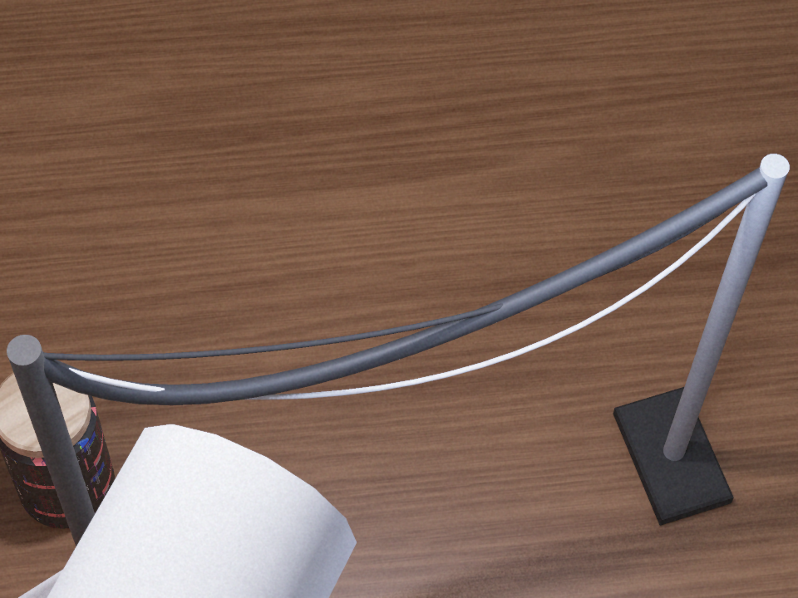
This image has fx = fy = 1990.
Is the spot at pixel 219,426 less than 2m from the camera? Return a boolean.
Answer:
true
Determine the distance from the spot at pixel 788,300 to the spot at pixel 678,517. [m] Use a full sentence.
Answer:
The spot at pixel 788,300 and the spot at pixel 678,517 sit about 0.20m from each other.
What is the distance between the spot at pixel 219,426 and the spot at pixel 36,473, measured point to point (m)? Use a full sentence.
Answer:
The spot at pixel 219,426 and the spot at pixel 36,473 are 0.17m apart.
Camera-to-spot at pixel 635,462 range (m)? Use a full sentence.
Answer:
The z-distance from the camera to the spot at pixel 635,462 is 1.44m.
What is the depth value of the spot at pixel 36,473 (m)? Use a full sentence.
Answer:
The distance from the camera to the spot at pixel 36,473 is 1.32m.
Q: distance between the spot at pixel 635,462 and the spot at pixel 173,187 (m)? Use a full sentence.
Answer:
The Euclidean distance from the spot at pixel 635,462 to the spot at pixel 173,187 measures 0.42m.
From the camera, how far is the spot at pixel 788,300 (m)? Use a full sentence.
Answer:
In camera coordinates, the spot at pixel 788,300 has a depth of 1.51m.
Quick one: depth of the spot at pixel 678,517 (m)? Use a full sentence.
Answer:
Seen from the camera, the spot at pixel 678,517 lies at a depth of 1.42m.
